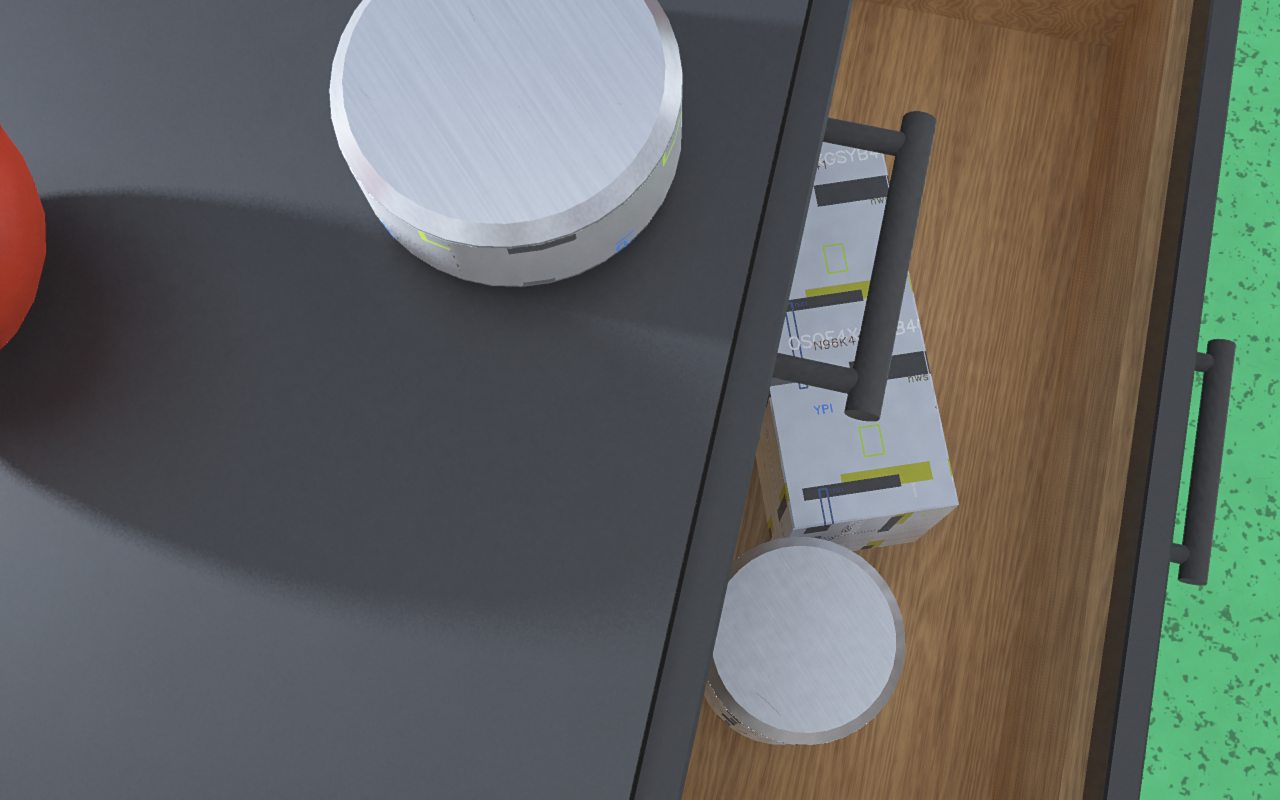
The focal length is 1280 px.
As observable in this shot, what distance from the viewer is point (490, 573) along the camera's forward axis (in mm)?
309

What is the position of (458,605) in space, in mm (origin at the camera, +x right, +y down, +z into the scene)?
(-43, 49, 307)

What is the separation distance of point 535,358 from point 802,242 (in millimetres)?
220

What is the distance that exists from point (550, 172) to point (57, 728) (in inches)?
6.87

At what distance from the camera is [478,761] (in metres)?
0.30

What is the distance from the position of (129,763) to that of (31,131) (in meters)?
0.17

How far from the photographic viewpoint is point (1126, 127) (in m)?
0.57

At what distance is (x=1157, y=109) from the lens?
1.715 feet

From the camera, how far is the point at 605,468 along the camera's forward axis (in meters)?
0.32

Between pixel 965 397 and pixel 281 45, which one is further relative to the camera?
pixel 965 397

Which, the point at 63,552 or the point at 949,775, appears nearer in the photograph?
the point at 63,552

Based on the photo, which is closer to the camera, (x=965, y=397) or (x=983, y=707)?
(x=983, y=707)

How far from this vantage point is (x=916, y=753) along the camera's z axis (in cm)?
55.3

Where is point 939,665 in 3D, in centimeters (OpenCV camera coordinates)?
(13.1, 11.6, 56.2)

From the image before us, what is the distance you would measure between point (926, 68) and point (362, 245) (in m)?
0.39

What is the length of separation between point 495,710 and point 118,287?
146 millimetres

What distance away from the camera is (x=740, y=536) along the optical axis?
1.899 feet

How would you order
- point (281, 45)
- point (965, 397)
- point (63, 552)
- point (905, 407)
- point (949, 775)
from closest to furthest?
point (63, 552) → point (281, 45) → point (905, 407) → point (949, 775) → point (965, 397)

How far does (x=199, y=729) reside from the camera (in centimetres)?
30.1

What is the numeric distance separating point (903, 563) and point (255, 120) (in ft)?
1.16

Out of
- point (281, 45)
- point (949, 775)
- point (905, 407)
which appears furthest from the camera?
point (949, 775)

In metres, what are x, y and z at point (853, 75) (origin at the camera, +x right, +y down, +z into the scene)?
(0.106, -0.161, 0.637)

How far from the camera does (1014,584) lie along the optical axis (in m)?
0.57
